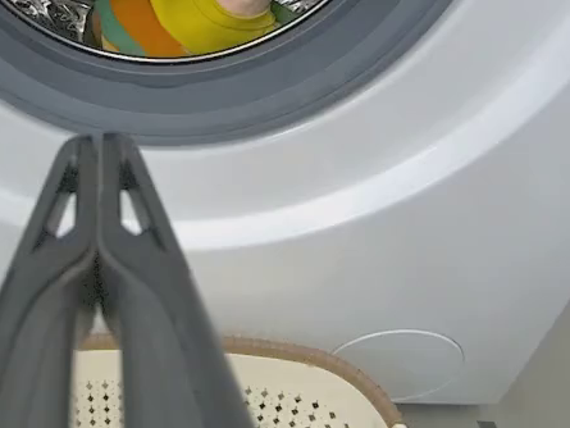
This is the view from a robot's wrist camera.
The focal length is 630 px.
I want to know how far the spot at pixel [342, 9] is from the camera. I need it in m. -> Roughly 0.410 meters from the viewpoint.
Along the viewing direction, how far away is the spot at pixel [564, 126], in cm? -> Roughly 41.5 centimeters.
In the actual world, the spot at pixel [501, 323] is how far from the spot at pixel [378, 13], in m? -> Just about 0.287 meters.
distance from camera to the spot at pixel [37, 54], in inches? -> It's roughly 15.6 inches from the lens.
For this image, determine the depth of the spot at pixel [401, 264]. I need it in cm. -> That's 49.0 centimeters.
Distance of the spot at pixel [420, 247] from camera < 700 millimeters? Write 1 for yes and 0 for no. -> 1
